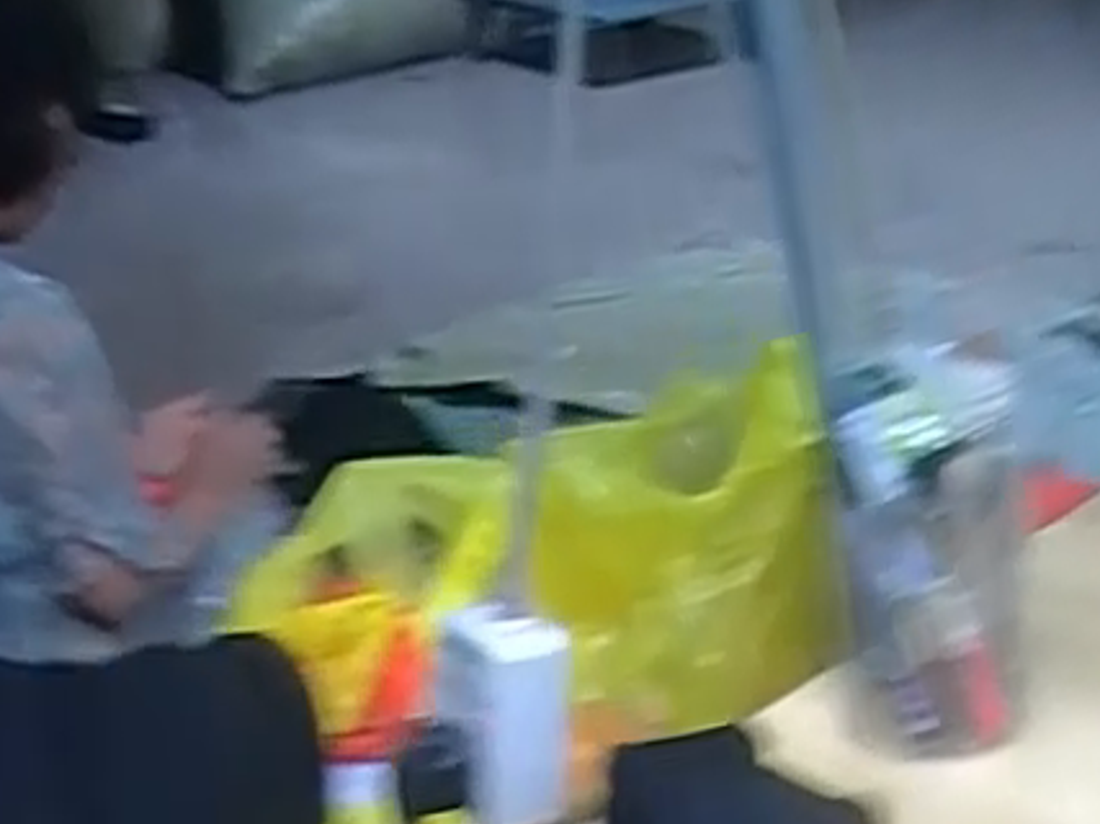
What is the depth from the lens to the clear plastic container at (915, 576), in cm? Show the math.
Edge pixels: (920, 344), (945, 758)
Actual size across the view ~ 16.7 cm
Size in the image = sqrt((945 - 920)**2 + (758 - 344)**2) = 415 px
Focal length ~ 1700 px
Distance = focal length * actual size / size in the image = 1700 * 16.7 / 415 = 68.4 cm
